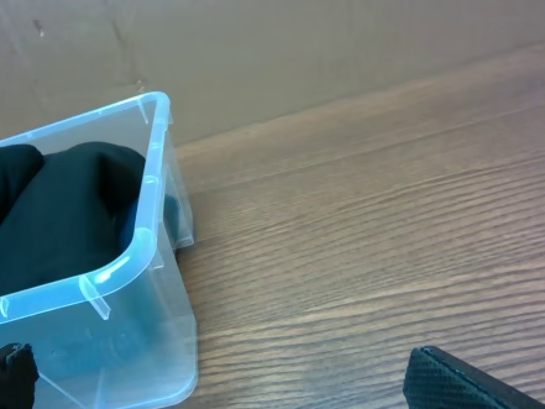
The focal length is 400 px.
Query: Find: distance between gripper tips and the container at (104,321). Tell me briefly.
Result: Distance from the fingertips to the container: 12.4 centimeters.
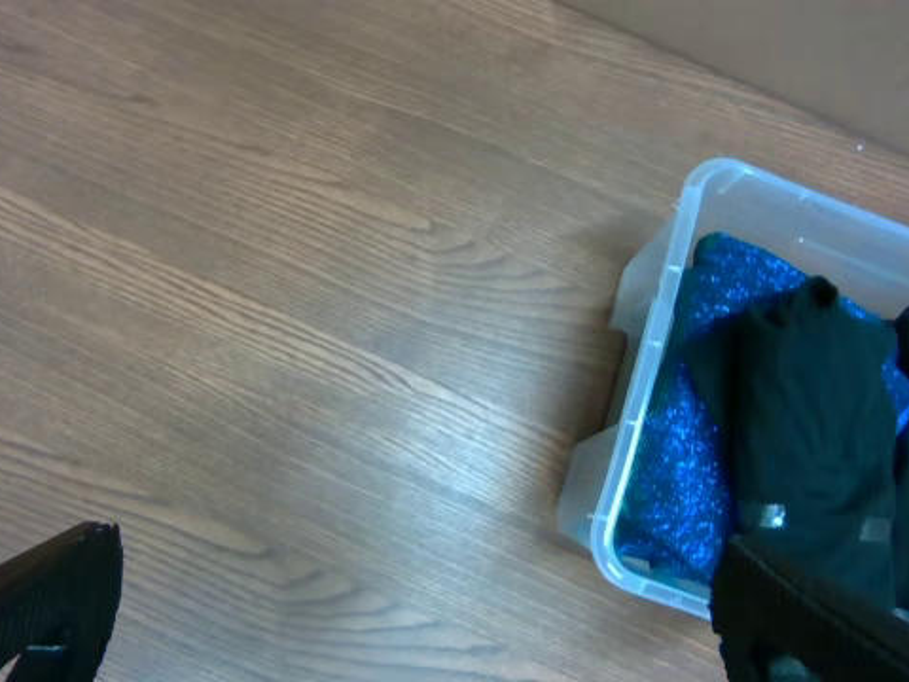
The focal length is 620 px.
Query: Find: distance between gripper tips and the sparkly blue cloth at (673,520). Reply in plain English.
Result: Distance from the fingertips to the sparkly blue cloth: 31.1 centimeters.
